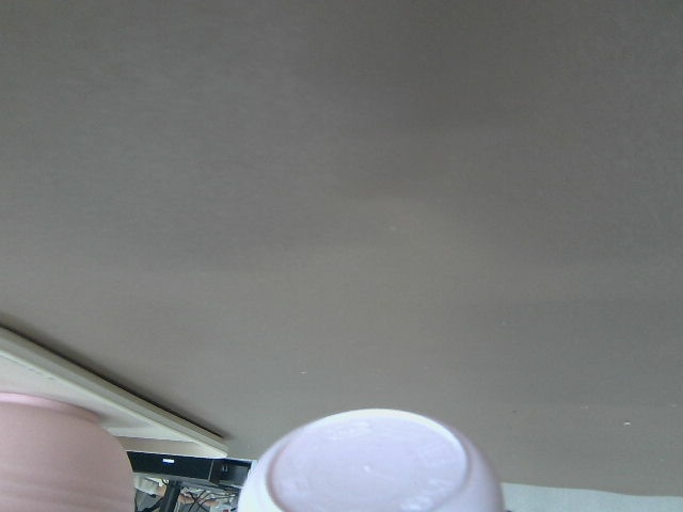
### I need to know if the spot at (251, 134) is closer than 0.3 m to the camera.
yes

### Say the depth of the spot at (149, 390).
Seen from the camera, the spot at (149, 390) lies at a depth of 0.337 m.

### For the spot at (558, 395) and the spot at (275, 232), which is farther from the camera?
Between the spot at (275, 232) and the spot at (558, 395), the one that lies farther from the camera is the spot at (558, 395).

### What distance is the spot at (461, 490) from the camera at?
From where the picture was taken, the spot at (461, 490) is about 0.123 m away.

### Let me know the depth of the spot at (138, 190).
The spot at (138, 190) sits 0.142 m from the camera.

### How far does the spot at (318, 36) lie from the point of view of this shot?
Seen from the camera, the spot at (318, 36) lies at a depth of 0.093 m.

